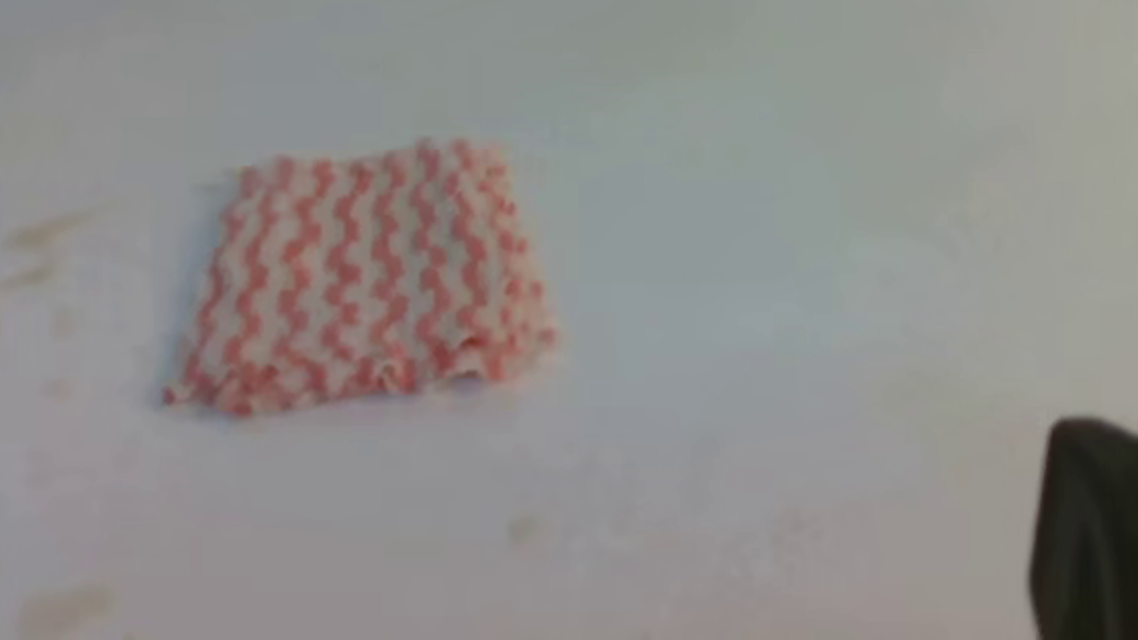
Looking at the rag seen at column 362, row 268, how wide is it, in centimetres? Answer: It's about 9.7 centimetres across.
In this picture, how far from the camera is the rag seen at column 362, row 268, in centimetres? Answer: Roughly 37.2 centimetres from the viewpoint.
